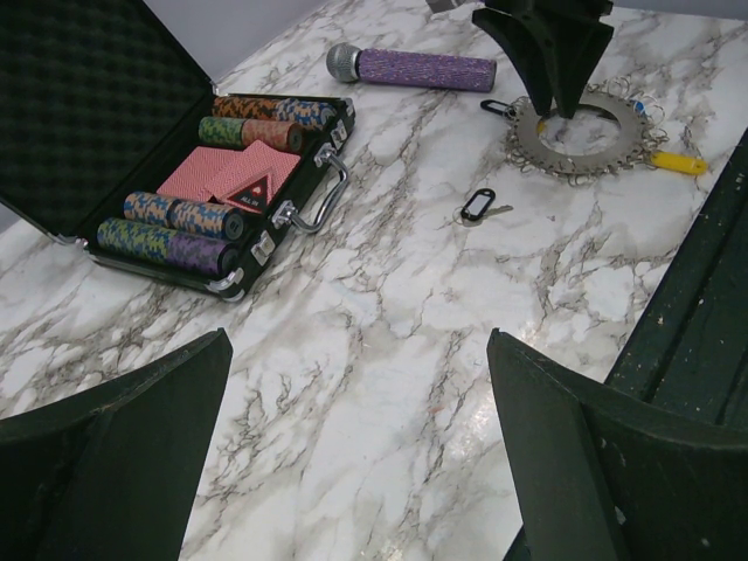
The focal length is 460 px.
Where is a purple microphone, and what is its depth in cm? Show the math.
Pixel: (348, 63)
Edges: (409, 84), (412, 54)
Apparent size = sqrt((412 - 409)**2 + (84 - 54)**2) = 30 px
Physical size ~ 3.7 cm
Depth = focal length * physical size / apparent size = 460 * 3.7 / 30 = 56.7 cm
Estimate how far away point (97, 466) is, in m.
0.080
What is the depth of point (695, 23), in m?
0.582
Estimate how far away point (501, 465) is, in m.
0.319
